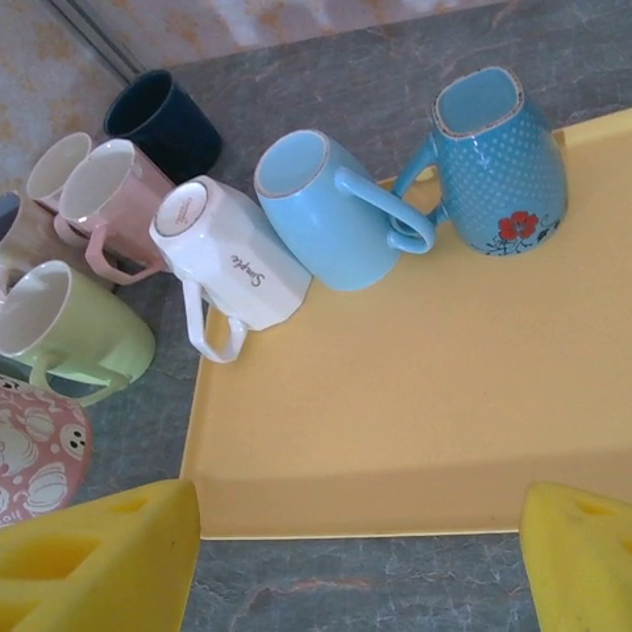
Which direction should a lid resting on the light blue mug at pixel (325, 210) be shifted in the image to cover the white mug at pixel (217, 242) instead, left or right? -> Left
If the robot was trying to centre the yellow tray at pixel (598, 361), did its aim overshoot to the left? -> Yes
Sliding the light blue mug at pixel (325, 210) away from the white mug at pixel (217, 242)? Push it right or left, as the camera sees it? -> Right
